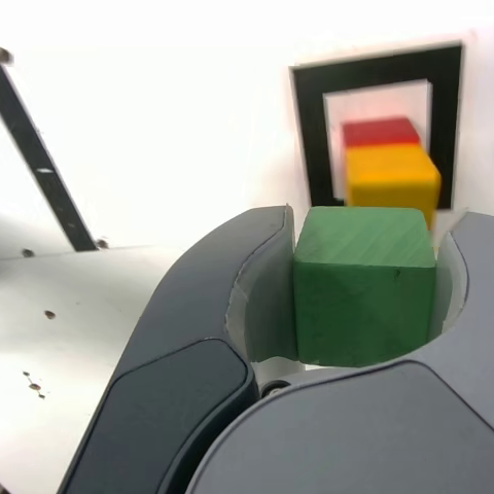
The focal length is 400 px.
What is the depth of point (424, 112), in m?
0.24
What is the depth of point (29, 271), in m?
0.33
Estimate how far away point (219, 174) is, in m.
0.27
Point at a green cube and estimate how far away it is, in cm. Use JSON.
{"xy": [363, 259], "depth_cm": 11.0}
